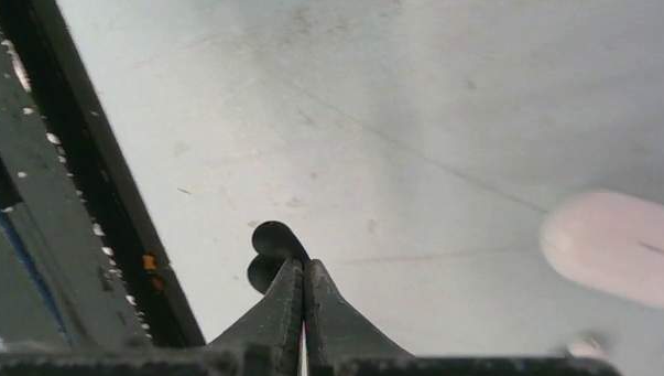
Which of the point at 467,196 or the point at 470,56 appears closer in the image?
the point at 470,56

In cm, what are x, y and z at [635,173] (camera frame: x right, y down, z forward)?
(12.1, -0.6, 19.5)

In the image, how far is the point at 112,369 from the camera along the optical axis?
33 millimetres

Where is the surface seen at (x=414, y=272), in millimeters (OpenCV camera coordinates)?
(40, 41, 231)

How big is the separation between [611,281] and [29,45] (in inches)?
11.03

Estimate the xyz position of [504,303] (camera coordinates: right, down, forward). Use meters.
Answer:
(0.082, 0.055, 0.228)

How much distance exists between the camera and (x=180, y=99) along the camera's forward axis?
0.715ft

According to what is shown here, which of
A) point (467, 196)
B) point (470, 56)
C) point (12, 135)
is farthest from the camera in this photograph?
point (12, 135)

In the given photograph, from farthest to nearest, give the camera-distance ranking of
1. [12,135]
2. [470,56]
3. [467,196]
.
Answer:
[12,135], [467,196], [470,56]

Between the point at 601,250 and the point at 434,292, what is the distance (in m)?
0.076

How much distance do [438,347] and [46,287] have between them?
0.234m

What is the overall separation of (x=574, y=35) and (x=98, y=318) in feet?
0.941

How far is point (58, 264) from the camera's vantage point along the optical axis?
269 mm

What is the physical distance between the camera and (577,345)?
8.95 inches

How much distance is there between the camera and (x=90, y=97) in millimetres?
236

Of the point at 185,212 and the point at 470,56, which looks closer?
the point at 470,56

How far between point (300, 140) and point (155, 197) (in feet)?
0.282

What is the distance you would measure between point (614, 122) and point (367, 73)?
0.320 ft

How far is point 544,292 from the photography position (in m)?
0.223

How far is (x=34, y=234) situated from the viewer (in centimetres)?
26.4

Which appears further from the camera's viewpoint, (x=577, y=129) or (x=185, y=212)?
(x=185, y=212)

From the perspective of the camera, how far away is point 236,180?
0.229 meters

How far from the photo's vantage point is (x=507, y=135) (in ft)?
0.650
